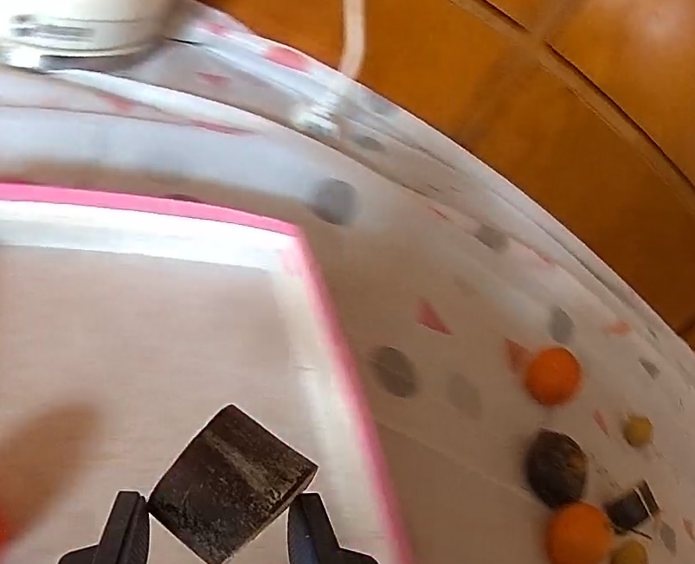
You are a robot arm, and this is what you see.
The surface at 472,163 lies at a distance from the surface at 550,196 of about 99 millimeters.
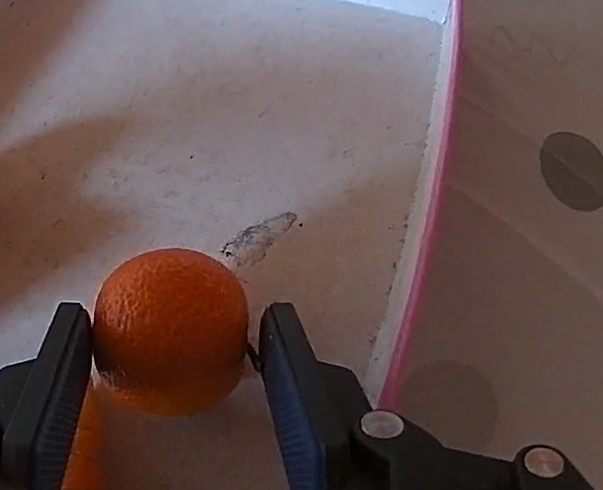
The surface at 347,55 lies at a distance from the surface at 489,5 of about 71 millimeters.
